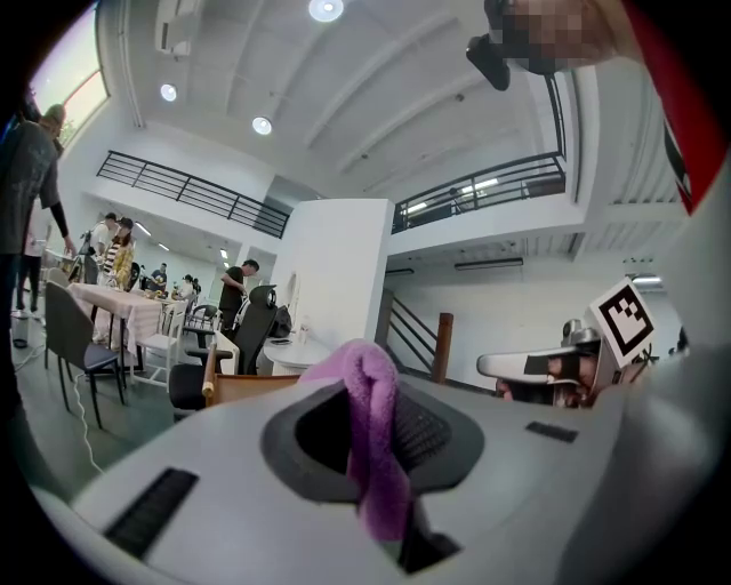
Which one is more in the foreground, the surface at (369, 399) or the surface at (305, 179)?
The surface at (369, 399).
depth check: the surface at (371, 417) vs the surface at (316, 322), which is farther
The surface at (316, 322).
Distance of the surface at (366, 218) from the lens? I need it in feet. No need to be exact. Say it as you would aloud.
Five feet.
